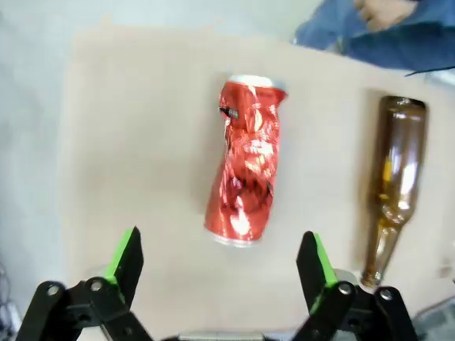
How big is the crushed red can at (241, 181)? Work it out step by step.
Physical span ≈ 13.0 cm
Endpoints: (233, 245), (256, 75)
Span in pixels = √((256 - 233)² + (245 - 75)²) = 172 px
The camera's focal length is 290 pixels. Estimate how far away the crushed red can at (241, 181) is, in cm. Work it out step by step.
Depth = focal length × physical span / span in pixels = 290 × 13.0 / 172 = 21.9 cm
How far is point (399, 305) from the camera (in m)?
0.08
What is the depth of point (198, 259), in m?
0.27
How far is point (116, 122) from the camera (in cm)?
24.7
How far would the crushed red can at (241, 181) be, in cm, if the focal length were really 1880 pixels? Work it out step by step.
Depth = focal length × physical span / span in pixels = 1880 × 13.0 / 172 = 142.1 cm
